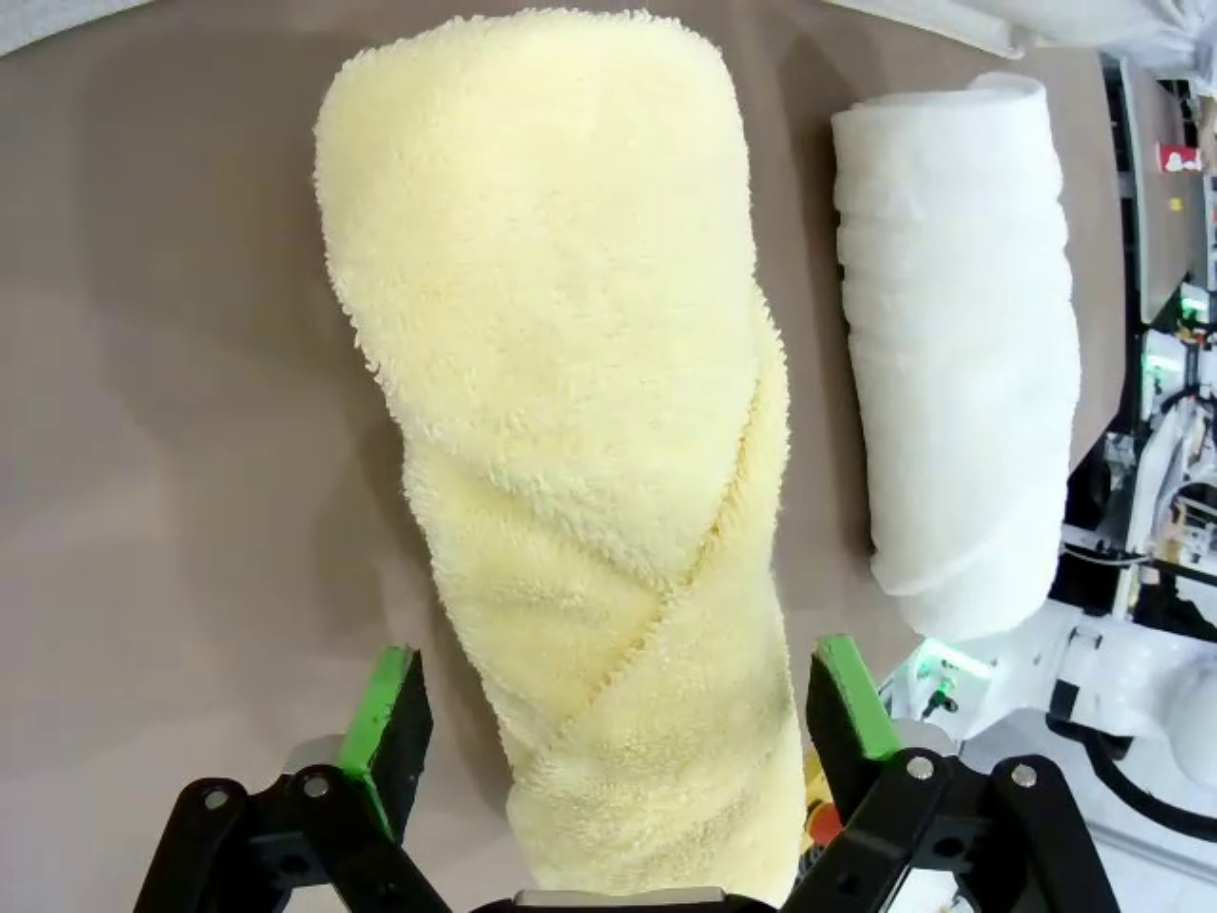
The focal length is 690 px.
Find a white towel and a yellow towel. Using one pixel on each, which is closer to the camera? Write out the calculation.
White towel: pixel (961, 343), depth ≈ 20.3 cm
Yellow towel: pixel (573, 438), depth ≈ 11.0 cm
Comparison: 11.0 < 20.3
Closer: yellow towel
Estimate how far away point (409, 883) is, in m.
0.073
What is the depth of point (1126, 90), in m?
0.942
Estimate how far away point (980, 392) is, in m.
0.206
